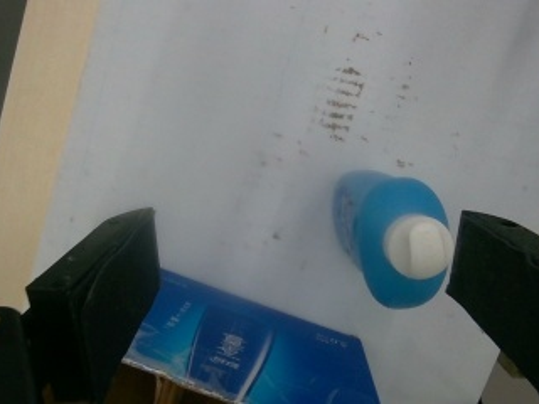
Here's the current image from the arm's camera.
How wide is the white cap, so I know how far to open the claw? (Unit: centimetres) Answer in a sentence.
The real-world width of the white cap is close to 3.2 centimeters.

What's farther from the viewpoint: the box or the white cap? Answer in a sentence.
Of the box and the white cap, the one farther from the camera is the box.

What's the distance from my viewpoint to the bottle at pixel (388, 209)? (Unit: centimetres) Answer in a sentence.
The distance from the camera to the bottle at pixel (388, 209) is 20.4 centimeters.

